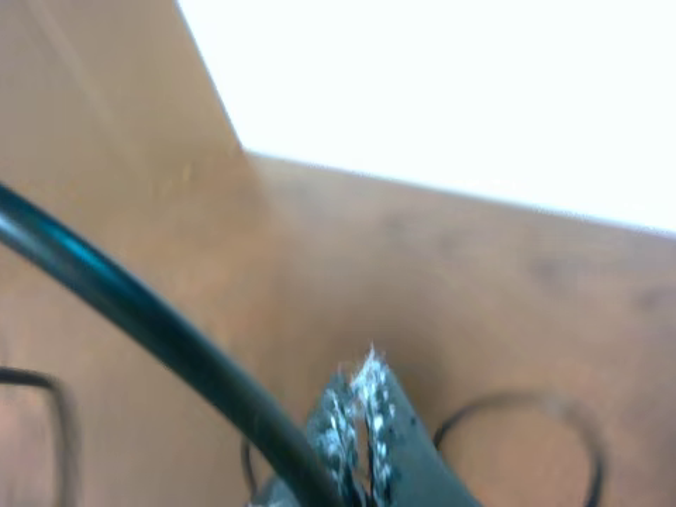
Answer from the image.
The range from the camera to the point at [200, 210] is 672 millimeters.
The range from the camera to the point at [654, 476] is 257 millimeters.
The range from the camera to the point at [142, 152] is 799 millimeters.
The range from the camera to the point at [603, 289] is 360 millimeters.
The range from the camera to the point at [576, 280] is 374 millimeters.
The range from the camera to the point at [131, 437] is 394 millimeters.
